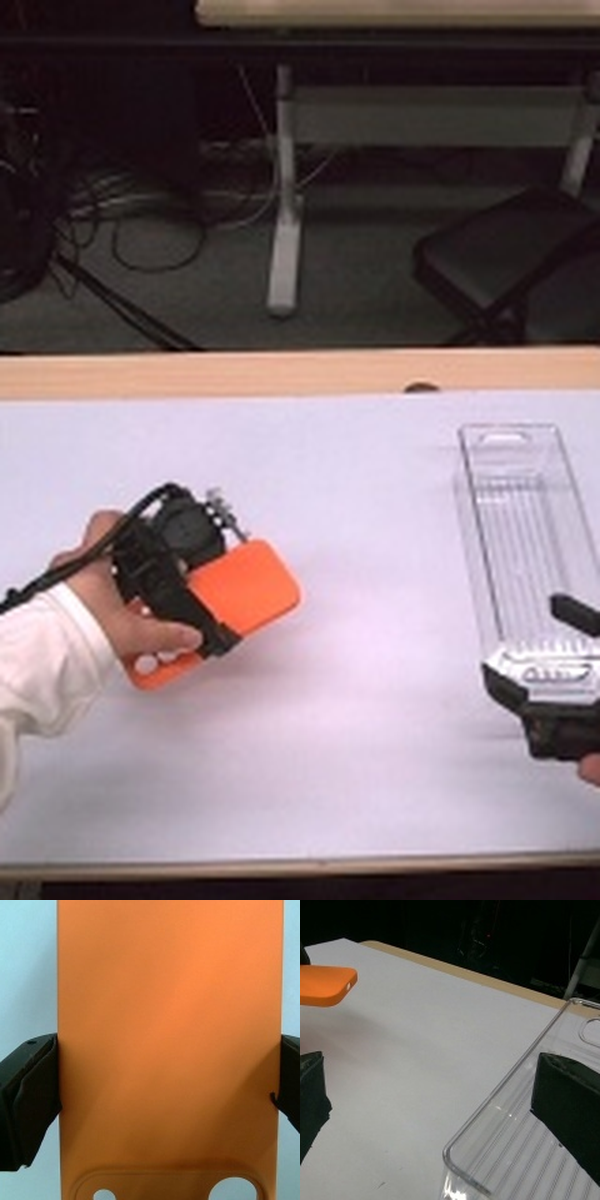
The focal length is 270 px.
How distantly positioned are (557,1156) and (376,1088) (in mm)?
171

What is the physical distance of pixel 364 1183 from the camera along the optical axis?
0.193 m

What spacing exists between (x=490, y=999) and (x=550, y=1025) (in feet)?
0.680

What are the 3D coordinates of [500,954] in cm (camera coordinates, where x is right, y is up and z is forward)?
(34.9, 68.0, 200.9)

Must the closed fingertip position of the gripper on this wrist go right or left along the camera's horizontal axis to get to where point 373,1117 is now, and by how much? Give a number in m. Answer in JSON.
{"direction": "left", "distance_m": 0.060}

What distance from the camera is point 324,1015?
36.4 cm

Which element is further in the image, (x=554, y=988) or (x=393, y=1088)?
(x=554, y=988)

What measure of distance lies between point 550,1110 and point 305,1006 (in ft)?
1.257

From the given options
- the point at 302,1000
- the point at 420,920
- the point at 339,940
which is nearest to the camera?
the point at 302,1000

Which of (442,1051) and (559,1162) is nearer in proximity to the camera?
(559,1162)

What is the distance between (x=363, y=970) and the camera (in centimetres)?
50.3

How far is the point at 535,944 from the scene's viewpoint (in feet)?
5.436

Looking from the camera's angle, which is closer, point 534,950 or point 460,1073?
point 460,1073

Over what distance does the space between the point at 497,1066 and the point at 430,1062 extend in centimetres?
7.7

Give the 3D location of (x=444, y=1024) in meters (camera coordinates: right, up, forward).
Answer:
(-0.009, 0.036, 0.385)

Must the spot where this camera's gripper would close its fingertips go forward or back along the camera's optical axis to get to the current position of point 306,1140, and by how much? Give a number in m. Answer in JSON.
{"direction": "back", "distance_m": 0.038}

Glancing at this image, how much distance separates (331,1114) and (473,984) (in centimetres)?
35.7

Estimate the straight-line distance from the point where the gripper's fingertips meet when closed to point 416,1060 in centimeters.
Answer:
20.4

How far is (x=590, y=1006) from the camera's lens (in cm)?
31.4

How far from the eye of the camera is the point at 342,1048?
313 mm

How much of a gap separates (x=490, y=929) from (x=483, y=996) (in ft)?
5.770

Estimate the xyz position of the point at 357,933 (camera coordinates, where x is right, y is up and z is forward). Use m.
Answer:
(-0.529, 0.677, 1.501)

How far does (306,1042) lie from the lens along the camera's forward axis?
0.312m

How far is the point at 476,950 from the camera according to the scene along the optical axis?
201.9 cm

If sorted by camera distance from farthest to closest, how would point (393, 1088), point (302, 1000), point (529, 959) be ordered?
point (529, 959), point (393, 1088), point (302, 1000)

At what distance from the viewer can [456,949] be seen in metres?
1.661

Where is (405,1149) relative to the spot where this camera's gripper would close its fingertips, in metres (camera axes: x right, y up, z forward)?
(-0.027, -0.076, 0.108)
